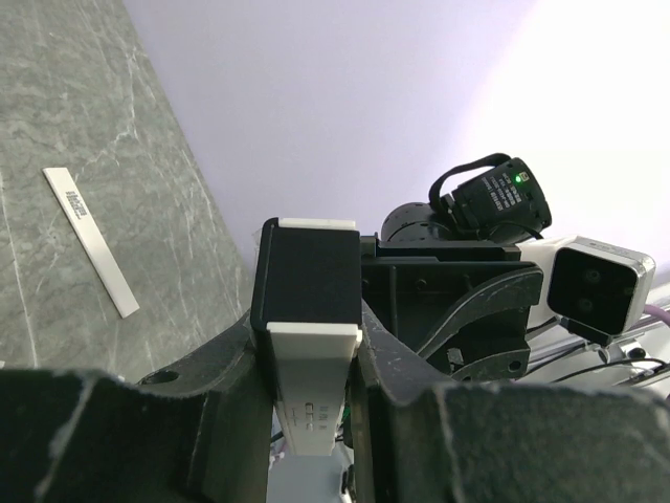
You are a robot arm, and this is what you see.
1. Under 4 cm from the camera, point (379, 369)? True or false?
False.
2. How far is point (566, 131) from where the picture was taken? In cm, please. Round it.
73 cm.
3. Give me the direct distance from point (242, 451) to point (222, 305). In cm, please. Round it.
55 cm.
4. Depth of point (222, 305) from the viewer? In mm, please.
608 mm.
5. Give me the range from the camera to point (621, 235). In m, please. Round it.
0.76 m.
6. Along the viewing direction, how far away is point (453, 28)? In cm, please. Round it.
71 cm.
